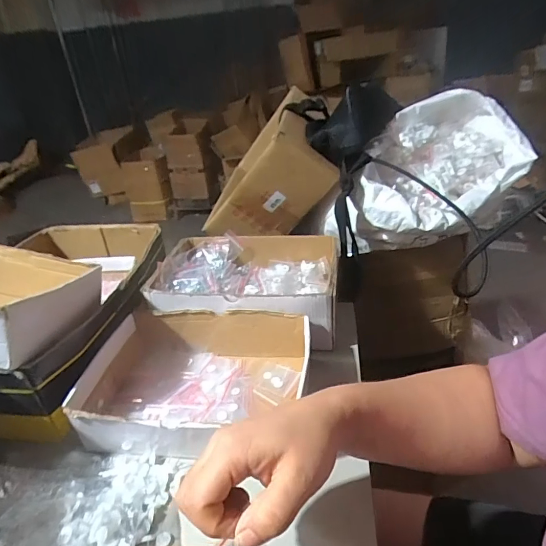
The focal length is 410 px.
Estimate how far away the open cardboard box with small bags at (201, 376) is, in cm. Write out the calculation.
Opposite edges: (72, 388), (304, 387)
Physical size ≈ 27.5 cm
Size in the image = √((304 − 72)² + (388 − 387)²) = 232 px
Depth = focal length × physical size ÷ size in the image = 410 × 27.5 ÷ 232 = 48.6 cm
